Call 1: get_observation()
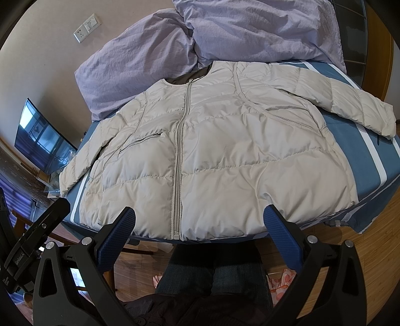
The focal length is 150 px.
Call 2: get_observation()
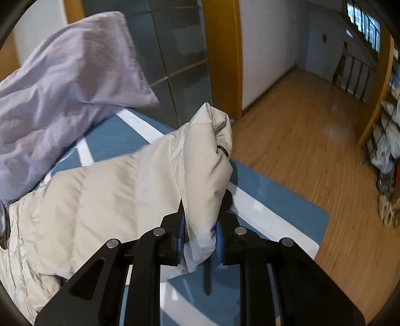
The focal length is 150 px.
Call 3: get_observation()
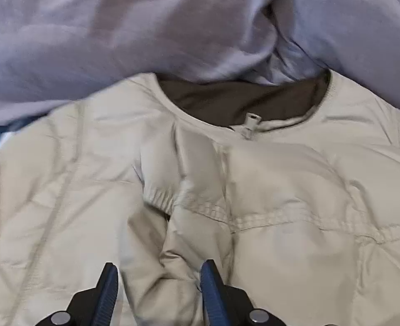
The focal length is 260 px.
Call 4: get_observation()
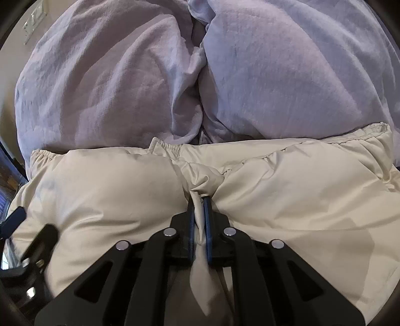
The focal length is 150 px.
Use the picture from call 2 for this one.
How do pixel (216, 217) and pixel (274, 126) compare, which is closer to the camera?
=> Pixel (216, 217)
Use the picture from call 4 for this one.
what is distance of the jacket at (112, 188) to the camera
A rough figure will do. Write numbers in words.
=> Four inches
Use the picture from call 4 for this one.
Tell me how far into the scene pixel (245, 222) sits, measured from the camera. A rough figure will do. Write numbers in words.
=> Four inches
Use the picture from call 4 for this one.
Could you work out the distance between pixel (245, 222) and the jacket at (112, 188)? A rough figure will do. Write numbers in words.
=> Four inches
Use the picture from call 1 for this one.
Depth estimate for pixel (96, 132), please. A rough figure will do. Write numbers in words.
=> Nineteen inches
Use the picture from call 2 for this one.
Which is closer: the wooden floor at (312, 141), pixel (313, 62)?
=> The wooden floor at (312, 141)
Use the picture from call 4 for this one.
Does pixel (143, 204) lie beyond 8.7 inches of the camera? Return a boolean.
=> False
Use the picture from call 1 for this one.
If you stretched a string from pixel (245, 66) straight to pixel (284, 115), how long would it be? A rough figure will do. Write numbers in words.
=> Eleven inches
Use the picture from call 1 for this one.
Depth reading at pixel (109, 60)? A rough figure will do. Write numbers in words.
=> Eighteen inches
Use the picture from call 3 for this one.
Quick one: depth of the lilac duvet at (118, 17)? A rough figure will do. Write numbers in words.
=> Nine inches
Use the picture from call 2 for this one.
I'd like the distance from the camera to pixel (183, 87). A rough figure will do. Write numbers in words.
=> Forty-four inches
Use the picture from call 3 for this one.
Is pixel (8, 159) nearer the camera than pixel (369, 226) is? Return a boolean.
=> False
